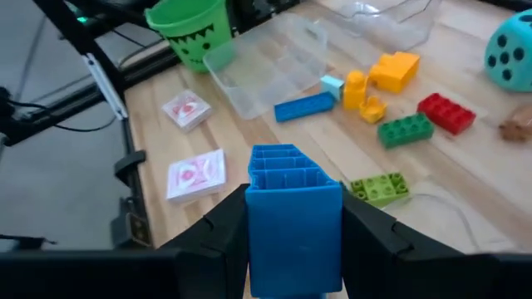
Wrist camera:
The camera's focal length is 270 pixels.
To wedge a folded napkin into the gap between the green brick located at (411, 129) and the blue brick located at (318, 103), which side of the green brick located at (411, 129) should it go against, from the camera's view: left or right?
left
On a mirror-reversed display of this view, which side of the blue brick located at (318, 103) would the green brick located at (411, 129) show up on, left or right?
left
